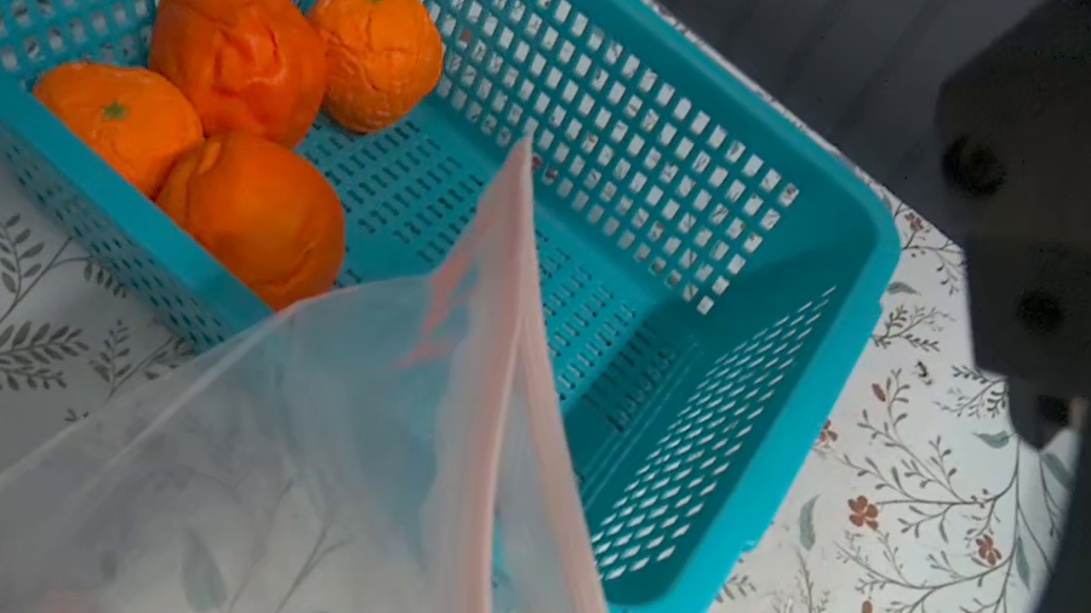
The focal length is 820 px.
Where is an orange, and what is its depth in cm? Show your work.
Pixel: (236, 47)
Opposite edges: (152, 45), (325, 65)
Apparent span = √((325 - 152)² + (65 - 45)²) = 174 px
Physical span ≈ 7.3 cm
Distance = focal length × physical span / apparent span = 820 × 7.3 / 174 = 34.4 cm
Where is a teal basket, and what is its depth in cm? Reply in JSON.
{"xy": [713, 229], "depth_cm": 40.9}
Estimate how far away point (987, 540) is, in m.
0.441
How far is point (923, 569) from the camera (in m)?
0.416
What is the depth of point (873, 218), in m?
0.365
